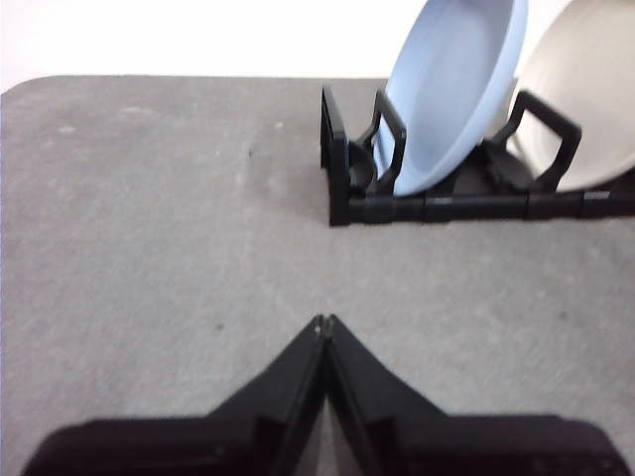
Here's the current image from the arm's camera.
- With 20 cm more along my pointing direction, would I still be short of the cream plate @ (585, 89)?
- yep
- How far apart sideways are the gripper tips and the blue plate @ (456, 85), and in what direction (centimetres)?
- right 10.5 cm
- Is the cream plate @ (585, 89) on the left or right of the gripper as seen in the photo?
- right
- How far above or below the gripper's pointing line is the blue plate @ (456, 85) in the wrist camera image (centimetres)?
- up 5.9 cm
- Teleop check — nudging the hand 12 cm forward, would it still be short of the blue plate @ (456, 85)?
- yep
